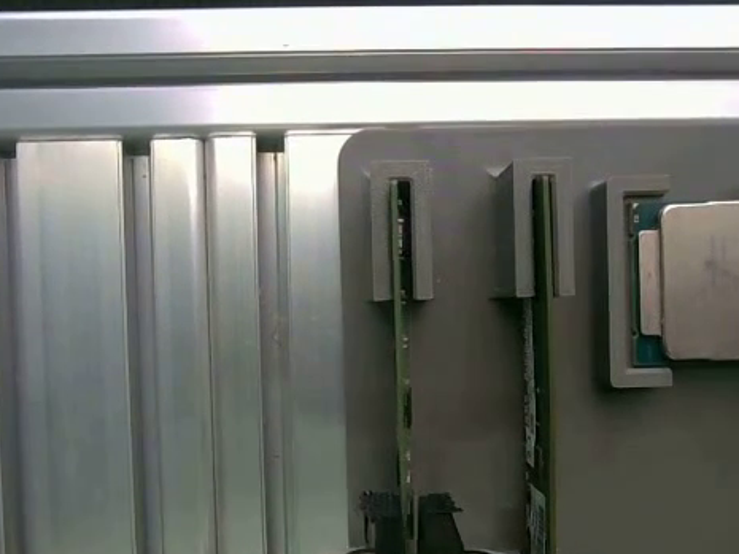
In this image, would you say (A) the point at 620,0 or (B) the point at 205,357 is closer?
(B) the point at 205,357

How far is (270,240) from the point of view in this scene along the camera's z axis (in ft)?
0.624

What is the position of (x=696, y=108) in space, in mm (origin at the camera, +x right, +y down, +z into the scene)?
(100, -52, 192)

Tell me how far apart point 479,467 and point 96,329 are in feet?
0.396

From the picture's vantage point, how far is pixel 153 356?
188 millimetres

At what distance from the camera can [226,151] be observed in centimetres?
19.1

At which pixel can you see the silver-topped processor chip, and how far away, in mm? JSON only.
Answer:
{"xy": [719, 281], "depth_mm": 167}

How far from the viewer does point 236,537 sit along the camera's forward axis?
0.606 ft

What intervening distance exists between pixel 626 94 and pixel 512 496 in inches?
4.97

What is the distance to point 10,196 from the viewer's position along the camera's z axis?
191 mm

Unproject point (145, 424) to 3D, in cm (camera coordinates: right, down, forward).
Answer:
(-6.8, 4.5, 18.7)

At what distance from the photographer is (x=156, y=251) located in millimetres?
189

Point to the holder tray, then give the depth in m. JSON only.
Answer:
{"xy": [472, 407], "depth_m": 0.179}

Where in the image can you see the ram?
[402, 361]

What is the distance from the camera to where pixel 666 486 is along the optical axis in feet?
0.583

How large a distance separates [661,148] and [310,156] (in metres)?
0.103

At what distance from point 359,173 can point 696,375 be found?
0.115 m

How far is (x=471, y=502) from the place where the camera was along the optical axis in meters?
0.177

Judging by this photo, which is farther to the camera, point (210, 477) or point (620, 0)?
point (620, 0)

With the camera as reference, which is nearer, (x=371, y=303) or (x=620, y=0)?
(x=371, y=303)
